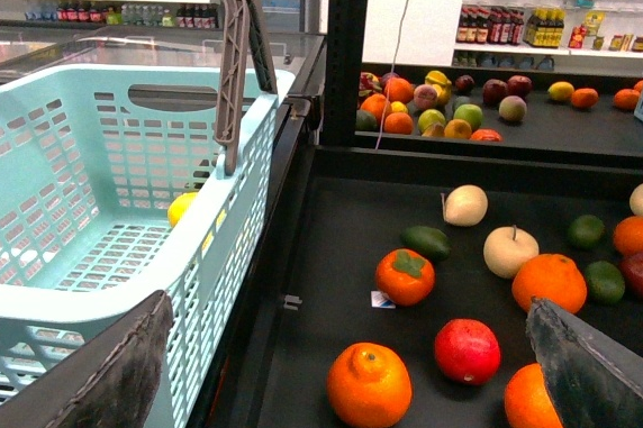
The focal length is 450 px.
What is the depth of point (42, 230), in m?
0.45
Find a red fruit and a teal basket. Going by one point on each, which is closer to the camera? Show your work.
Red fruit: at (468, 352), depth ≈ 52.7 cm
Teal basket: at (53, 199), depth ≈ 47.1 cm
Depths: 47.1 < 52.7
Answer: teal basket
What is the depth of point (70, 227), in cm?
49.4
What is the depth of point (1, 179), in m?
0.41
